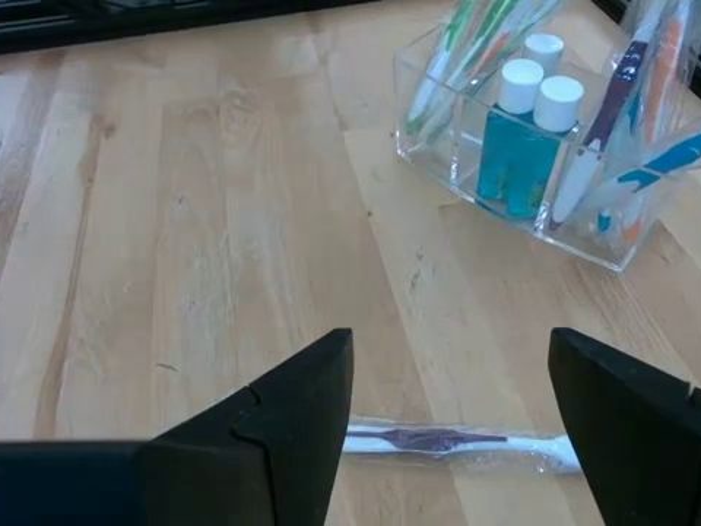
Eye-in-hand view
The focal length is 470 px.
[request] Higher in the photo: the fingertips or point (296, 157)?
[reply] Point (296, 157).
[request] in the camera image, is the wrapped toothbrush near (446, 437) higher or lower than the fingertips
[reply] Lower.
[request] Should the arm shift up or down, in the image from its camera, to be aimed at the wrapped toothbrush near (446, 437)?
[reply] Down.
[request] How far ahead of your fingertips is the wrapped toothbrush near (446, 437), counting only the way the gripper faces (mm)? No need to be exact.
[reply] 81 millimeters.
